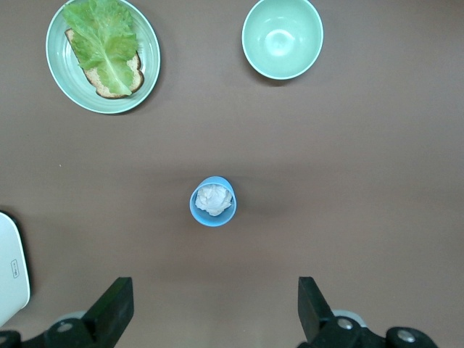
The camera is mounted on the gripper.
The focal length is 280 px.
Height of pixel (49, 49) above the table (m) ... 0.02
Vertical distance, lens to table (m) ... 0.55
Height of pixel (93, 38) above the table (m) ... 0.03
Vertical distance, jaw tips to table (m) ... 0.41
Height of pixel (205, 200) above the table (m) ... 0.06
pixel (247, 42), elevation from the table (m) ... 0.03
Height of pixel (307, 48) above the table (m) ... 0.02
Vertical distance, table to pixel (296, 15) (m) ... 0.02
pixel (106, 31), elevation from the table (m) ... 0.03
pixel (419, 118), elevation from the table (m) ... 0.00
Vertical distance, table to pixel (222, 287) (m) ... 0.00
